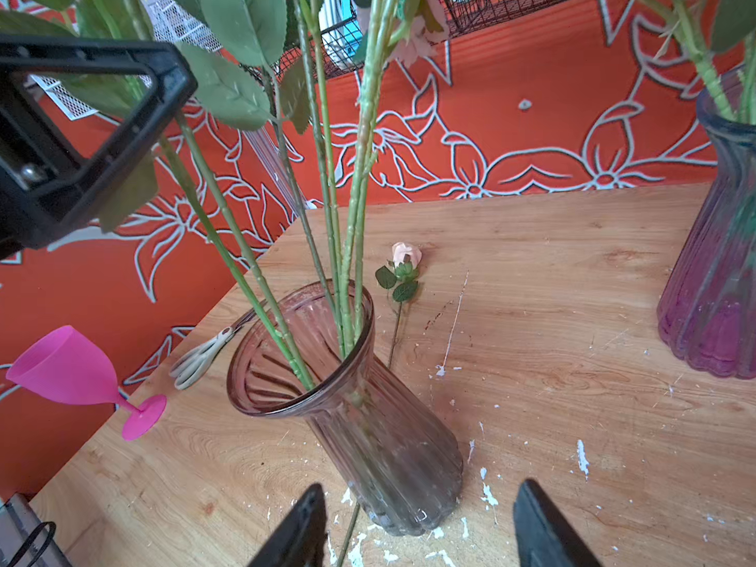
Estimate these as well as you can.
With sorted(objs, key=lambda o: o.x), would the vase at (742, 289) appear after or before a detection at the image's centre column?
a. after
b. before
a. after
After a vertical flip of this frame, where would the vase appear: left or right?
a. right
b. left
a. right
